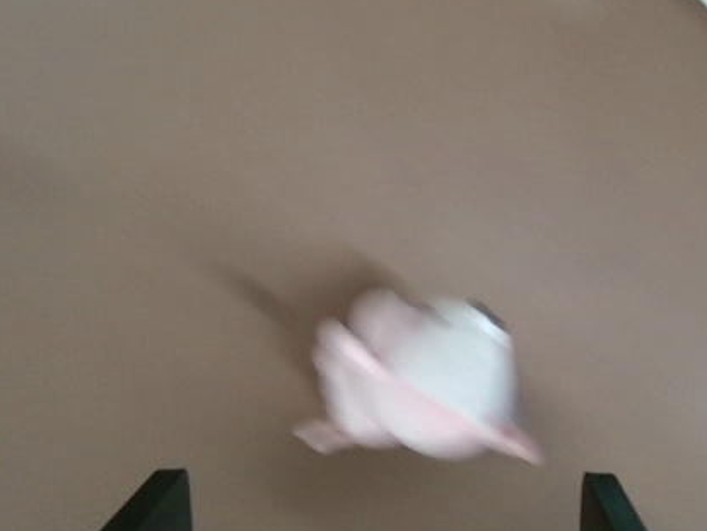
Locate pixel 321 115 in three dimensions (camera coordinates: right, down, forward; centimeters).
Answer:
(-2.5, -12.4, 55.0)

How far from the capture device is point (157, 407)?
0.567 m

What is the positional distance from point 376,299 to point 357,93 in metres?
0.177

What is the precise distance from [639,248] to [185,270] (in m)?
0.426

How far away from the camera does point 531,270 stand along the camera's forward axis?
61.1 centimetres

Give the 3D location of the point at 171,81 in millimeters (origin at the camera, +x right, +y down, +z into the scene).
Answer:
(-138, -142, 524)

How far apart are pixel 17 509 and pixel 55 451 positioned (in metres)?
0.055

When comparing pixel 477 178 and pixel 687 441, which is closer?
pixel 477 178

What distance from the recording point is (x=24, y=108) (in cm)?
50.9

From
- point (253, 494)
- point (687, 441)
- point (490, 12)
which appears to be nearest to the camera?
point (490, 12)

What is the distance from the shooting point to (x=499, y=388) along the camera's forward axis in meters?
0.449

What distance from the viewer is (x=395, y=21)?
54.6cm

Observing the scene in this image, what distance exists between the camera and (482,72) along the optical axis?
568mm

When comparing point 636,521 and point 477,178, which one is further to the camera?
point 477,178

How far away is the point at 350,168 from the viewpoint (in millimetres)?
561

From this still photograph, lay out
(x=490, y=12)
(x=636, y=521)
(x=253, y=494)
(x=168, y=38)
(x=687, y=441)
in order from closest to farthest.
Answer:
(x=636, y=521)
(x=168, y=38)
(x=490, y=12)
(x=253, y=494)
(x=687, y=441)

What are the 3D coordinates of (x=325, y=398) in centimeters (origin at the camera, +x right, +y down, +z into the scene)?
(-2.4, 11.8, 59.3)

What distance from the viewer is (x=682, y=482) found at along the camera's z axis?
2.268 ft

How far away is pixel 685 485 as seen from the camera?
69.3 cm

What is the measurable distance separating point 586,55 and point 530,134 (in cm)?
9.0

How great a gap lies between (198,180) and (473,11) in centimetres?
27.1

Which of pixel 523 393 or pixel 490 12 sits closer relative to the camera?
pixel 490 12

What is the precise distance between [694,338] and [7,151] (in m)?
0.648
